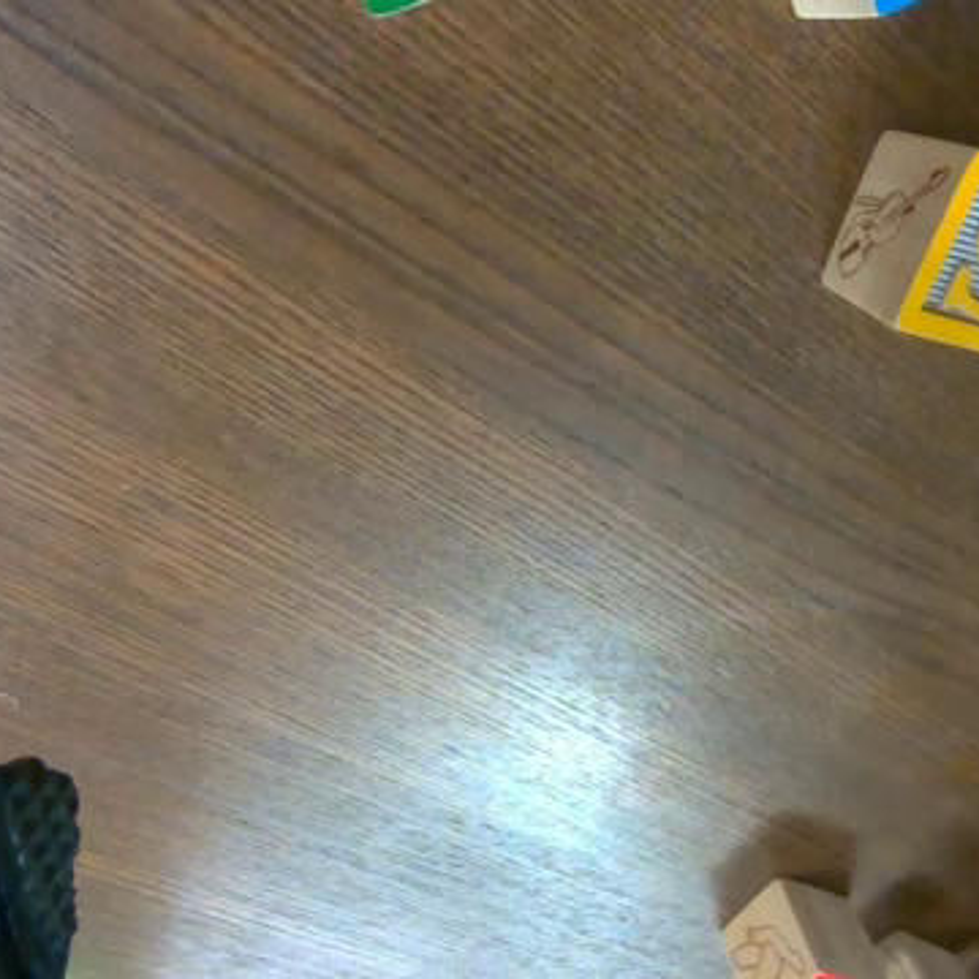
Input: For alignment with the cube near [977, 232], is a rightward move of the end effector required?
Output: yep
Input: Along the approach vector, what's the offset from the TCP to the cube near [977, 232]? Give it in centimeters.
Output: 7.7 cm
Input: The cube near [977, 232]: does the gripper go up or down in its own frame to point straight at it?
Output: up
